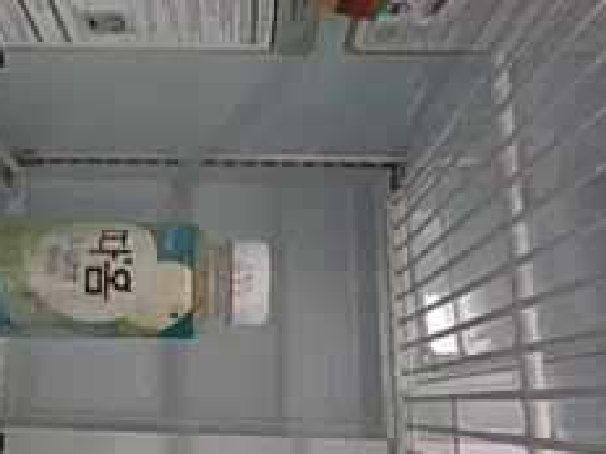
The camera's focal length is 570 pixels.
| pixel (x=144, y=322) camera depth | 0.24 metres |
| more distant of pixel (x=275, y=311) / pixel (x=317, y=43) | Pixel (x=275, y=311) |
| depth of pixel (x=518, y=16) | 0.26 metres |
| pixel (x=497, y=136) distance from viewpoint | 0.27 metres |
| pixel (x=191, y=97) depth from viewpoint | 0.33 metres |
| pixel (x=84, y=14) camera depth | 0.26 metres |
